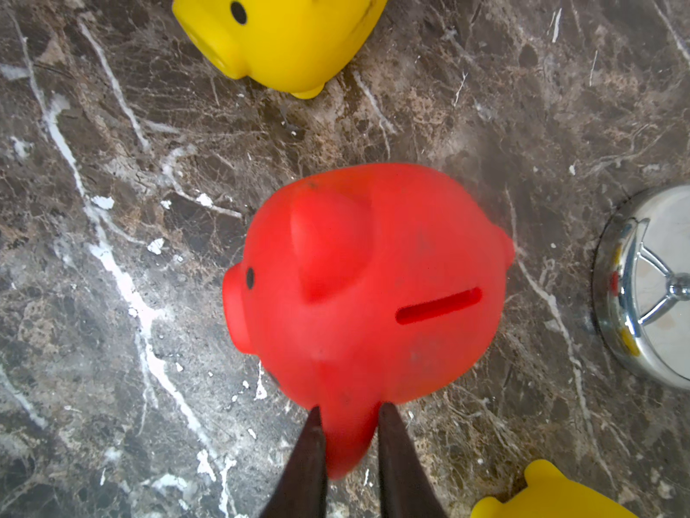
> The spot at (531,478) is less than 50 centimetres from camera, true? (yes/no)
Yes.
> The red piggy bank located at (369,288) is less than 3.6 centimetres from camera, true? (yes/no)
No.
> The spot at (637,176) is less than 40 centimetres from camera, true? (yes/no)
Yes.
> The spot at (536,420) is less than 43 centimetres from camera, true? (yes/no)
Yes.
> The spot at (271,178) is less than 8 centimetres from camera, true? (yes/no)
No.
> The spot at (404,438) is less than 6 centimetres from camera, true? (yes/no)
No.
